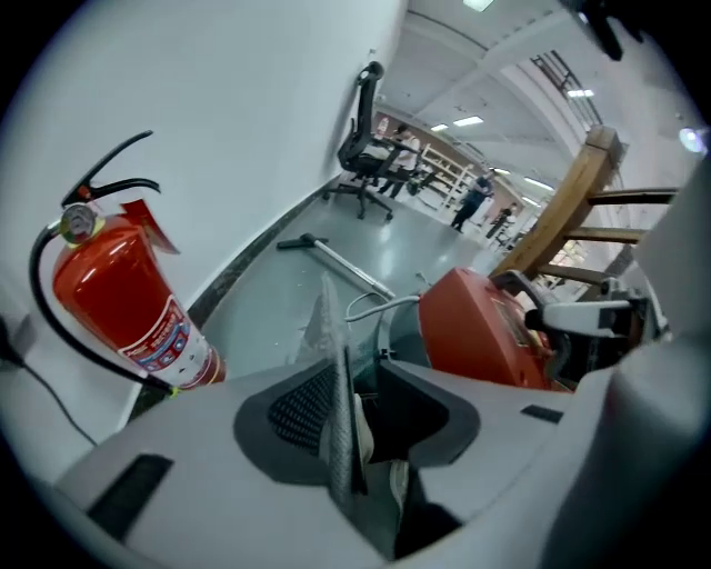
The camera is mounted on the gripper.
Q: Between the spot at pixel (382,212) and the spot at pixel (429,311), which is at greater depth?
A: The spot at pixel (382,212).
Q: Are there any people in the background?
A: Yes, a few people can be seen in the background.
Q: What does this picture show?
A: It is a tilted, wide-angle view of an indoor workspace with a fire extinguisher by a white wall, a red machine on the floor, a black chair and some people in the background.
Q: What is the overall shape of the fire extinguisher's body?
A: It is a cylinder with a rounded top.
